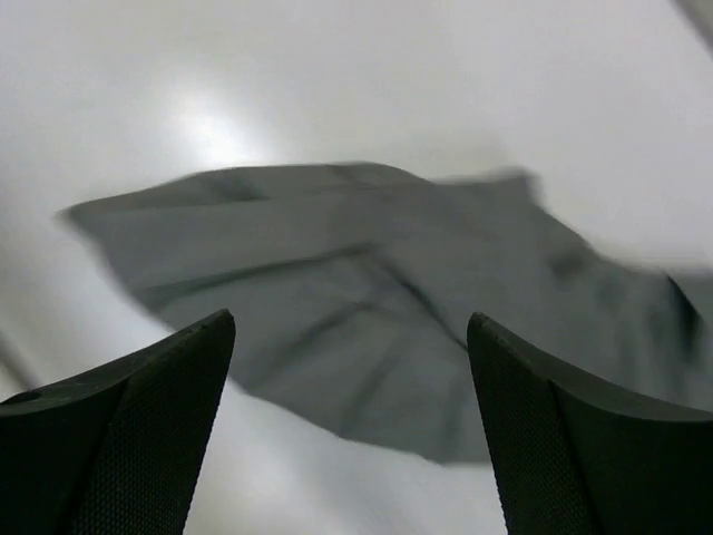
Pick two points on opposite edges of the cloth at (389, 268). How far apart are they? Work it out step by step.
Physical size ≈ 24.2 cm
Edge pixels: (389, 167), (389, 447)
Size in pixels = 447 - 167 = 280 px
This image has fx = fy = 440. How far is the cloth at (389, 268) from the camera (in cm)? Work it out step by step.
Distance from the camera = focal length × physical size / size in pixels = 440 × 24.2 / 280 = 38.0 cm
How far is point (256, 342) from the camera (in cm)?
36.3
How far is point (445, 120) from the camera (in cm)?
41.3
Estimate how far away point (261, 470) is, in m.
0.373
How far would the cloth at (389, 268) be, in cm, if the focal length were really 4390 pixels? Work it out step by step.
Distance from the camera = focal length × physical size / size in pixels = 4390 × 24.2 / 280 = 379.4 cm
